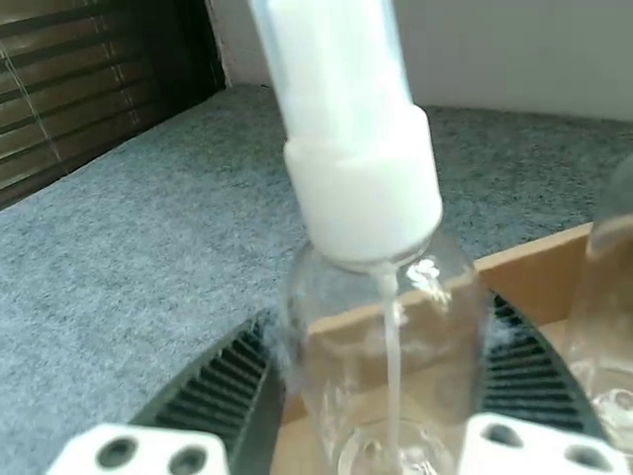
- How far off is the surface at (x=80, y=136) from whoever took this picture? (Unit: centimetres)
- Maybe 41 centimetres.
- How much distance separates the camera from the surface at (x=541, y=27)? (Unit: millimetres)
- That's 293 millimetres.
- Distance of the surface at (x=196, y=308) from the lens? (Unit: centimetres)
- I'd estimate 22 centimetres.
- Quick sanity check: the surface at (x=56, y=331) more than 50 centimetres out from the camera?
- No.
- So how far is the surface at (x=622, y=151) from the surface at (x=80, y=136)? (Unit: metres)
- I get 0.43 metres.
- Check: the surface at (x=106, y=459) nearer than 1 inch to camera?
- No.
